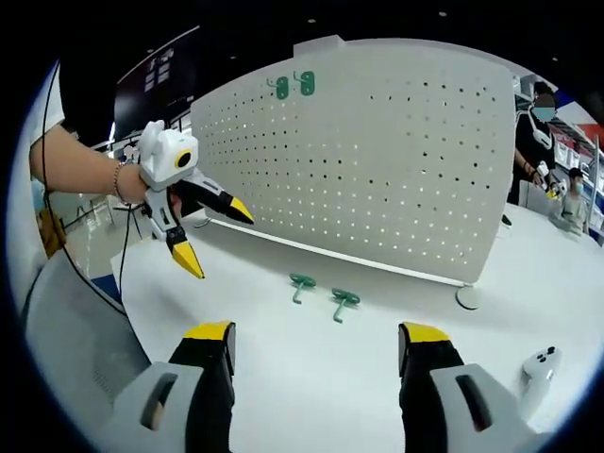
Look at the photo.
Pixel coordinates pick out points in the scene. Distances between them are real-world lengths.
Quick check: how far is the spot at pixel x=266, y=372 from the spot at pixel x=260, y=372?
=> I get 0.7 cm.
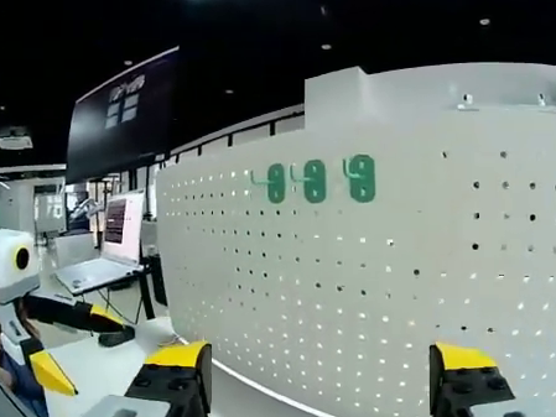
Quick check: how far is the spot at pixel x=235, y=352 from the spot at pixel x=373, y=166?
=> I get 34.8 cm.
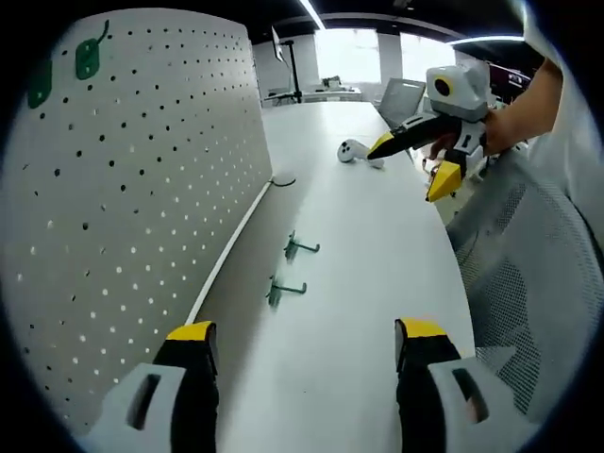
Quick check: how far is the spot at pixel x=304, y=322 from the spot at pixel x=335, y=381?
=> I get 7.7 cm.
